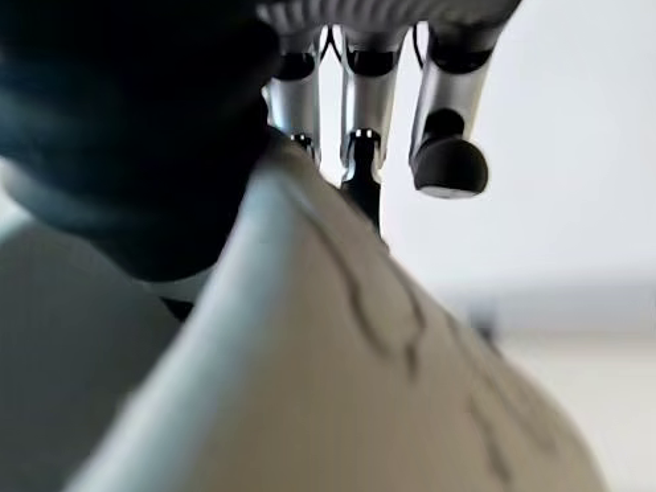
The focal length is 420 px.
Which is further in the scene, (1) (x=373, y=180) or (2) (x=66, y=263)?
(1) (x=373, y=180)

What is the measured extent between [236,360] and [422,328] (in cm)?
4.7

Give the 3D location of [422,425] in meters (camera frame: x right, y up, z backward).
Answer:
(0.017, -0.033, -0.079)

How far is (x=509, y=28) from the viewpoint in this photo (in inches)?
14.65

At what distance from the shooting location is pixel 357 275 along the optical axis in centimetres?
7.6

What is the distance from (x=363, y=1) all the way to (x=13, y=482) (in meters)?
0.113

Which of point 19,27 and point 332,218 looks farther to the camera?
point 332,218

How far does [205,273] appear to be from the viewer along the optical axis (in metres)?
0.072

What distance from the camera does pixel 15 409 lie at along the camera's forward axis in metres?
0.083

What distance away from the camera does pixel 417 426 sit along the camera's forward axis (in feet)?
0.253

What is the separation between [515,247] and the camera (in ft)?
1.556

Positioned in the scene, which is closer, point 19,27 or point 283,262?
point 19,27

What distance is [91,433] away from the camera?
0.288 ft

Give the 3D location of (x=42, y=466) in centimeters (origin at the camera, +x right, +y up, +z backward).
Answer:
(-6.1, -4.7, -8.3)

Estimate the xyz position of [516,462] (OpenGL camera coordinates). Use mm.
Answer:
(53, -62, -125)

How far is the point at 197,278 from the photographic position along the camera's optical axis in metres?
0.072

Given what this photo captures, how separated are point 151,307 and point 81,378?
2.3cm

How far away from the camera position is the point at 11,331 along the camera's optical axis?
87mm

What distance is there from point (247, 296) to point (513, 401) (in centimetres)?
11.2

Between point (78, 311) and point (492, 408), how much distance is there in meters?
0.113

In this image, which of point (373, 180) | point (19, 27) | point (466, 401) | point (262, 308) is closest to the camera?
point (19, 27)

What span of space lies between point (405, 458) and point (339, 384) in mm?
19

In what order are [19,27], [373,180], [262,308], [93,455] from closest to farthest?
[19,27], [262,308], [93,455], [373,180]
